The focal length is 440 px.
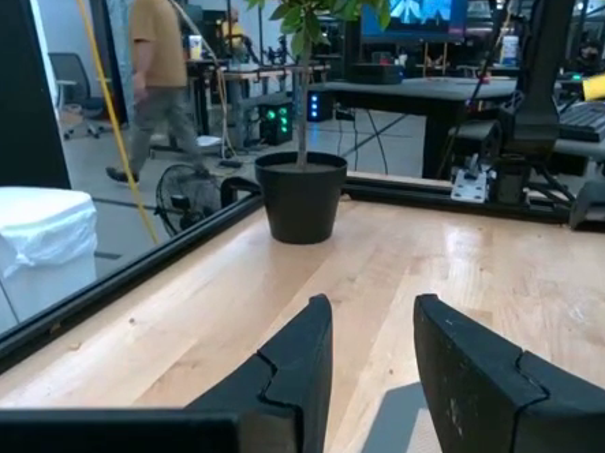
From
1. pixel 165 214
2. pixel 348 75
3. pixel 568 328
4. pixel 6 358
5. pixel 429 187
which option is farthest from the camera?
pixel 165 214

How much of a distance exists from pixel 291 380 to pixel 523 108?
0.628 meters

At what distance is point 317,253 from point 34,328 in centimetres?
29.4

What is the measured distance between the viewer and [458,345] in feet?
0.247

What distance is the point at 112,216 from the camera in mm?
3118

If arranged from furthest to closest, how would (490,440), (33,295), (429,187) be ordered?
1. (33,295)
2. (429,187)
3. (490,440)

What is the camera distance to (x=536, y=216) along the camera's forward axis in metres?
0.627

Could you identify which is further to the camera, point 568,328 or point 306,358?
point 568,328

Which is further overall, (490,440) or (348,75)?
(348,75)

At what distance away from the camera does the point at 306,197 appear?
526 millimetres

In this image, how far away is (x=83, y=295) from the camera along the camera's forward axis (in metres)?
0.419

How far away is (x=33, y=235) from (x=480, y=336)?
1.500 metres

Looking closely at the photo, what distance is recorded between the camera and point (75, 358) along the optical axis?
35.8 cm

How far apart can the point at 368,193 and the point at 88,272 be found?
1.182m

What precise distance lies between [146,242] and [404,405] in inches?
101.87

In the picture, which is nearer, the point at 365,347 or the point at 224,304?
the point at 365,347

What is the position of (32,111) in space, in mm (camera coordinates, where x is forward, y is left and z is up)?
(2128, 1256, 537)

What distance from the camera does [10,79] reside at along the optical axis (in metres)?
2.018

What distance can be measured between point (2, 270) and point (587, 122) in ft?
5.390

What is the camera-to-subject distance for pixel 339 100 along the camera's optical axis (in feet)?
4.206

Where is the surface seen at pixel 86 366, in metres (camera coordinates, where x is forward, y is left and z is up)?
(0.348, 0.166, -0.108)

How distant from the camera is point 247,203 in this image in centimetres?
66.5

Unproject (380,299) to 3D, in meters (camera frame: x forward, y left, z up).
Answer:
(0.436, -0.078, -0.073)
